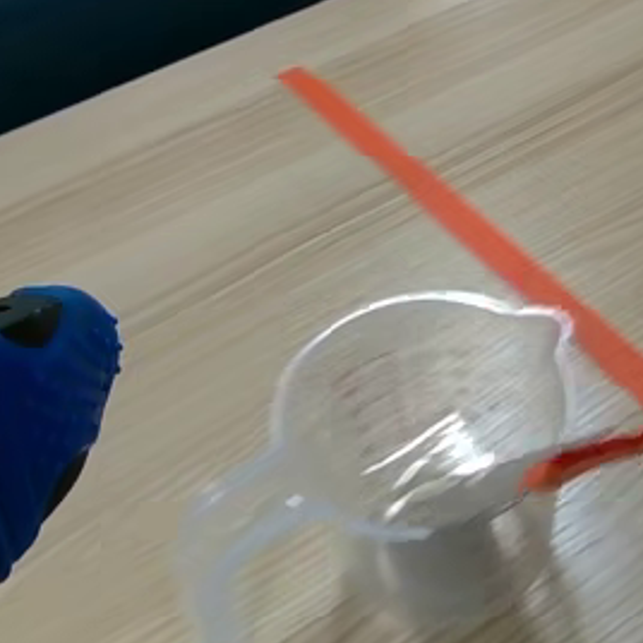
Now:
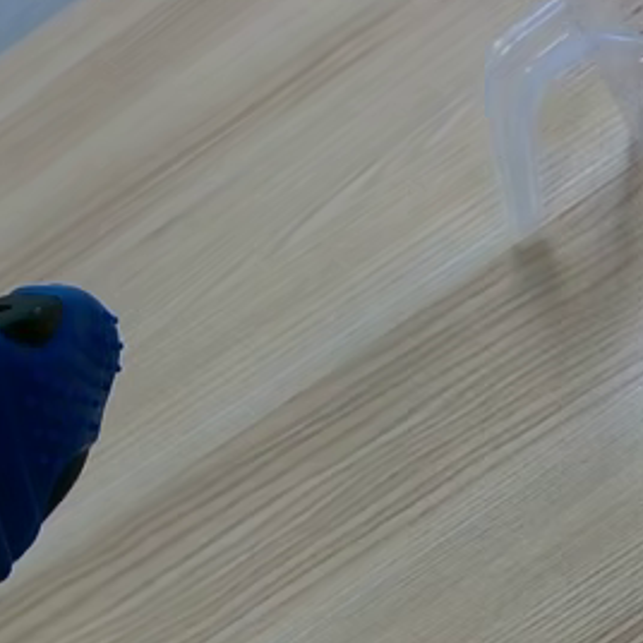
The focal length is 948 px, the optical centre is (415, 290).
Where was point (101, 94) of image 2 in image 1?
out of view
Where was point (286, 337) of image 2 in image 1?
out of view
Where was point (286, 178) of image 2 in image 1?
out of view
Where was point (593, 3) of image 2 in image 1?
[320, 431]
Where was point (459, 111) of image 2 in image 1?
[161, 494]
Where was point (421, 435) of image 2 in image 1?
out of view
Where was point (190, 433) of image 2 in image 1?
out of view
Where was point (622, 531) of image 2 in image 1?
out of view
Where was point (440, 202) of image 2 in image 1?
[123, 616]
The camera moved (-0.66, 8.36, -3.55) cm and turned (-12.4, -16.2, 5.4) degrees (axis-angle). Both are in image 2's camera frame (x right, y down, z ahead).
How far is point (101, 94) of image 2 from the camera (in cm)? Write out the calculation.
In image 1: out of view, so can't triangulate
Estimated depth ≈ 56.3 cm
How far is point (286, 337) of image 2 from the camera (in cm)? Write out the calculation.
In image 1: out of view, so can't triangulate
Estimated depth ≈ 40.4 cm
